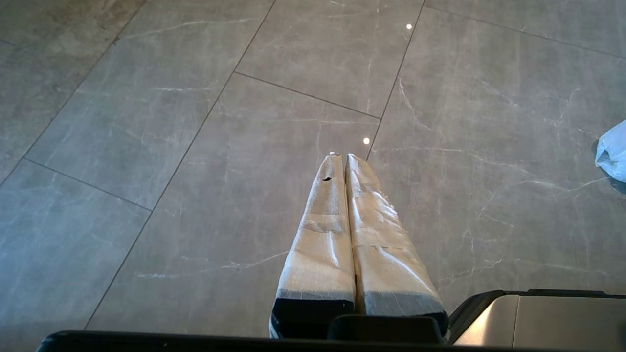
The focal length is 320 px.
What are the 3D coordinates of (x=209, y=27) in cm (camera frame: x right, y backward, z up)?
(-30.9, -92.9, 45.7)

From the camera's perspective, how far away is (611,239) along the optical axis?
0.69 meters

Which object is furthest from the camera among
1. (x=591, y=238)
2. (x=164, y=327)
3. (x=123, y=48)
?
(x=123, y=48)

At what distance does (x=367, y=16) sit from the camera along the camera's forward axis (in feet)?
3.06

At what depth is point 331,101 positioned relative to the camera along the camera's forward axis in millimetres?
829

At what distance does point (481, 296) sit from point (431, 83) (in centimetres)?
58.8

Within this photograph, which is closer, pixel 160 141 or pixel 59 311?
pixel 59 311

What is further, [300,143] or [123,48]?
[123,48]

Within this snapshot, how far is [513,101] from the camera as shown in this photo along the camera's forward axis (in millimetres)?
820

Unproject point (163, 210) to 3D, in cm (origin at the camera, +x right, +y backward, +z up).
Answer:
(-34.9, -73.0, -6.6)

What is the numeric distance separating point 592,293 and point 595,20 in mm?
903

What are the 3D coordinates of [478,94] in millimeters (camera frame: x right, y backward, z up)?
(429, -829, 229)

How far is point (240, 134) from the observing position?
79.7 cm

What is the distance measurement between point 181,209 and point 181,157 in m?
0.14

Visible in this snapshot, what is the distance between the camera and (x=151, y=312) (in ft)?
2.15

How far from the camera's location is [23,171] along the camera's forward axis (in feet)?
2.54

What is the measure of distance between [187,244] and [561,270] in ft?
2.65

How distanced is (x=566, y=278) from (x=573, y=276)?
0.060 ft

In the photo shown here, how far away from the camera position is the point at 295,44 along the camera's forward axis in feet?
2.95

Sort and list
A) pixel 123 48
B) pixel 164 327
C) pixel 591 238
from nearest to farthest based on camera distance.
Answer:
pixel 164 327 < pixel 591 238 < pixel 123 48

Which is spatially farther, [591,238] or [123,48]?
[123,48]

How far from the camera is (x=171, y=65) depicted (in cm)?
88.1

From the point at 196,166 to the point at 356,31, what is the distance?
1.924 feet
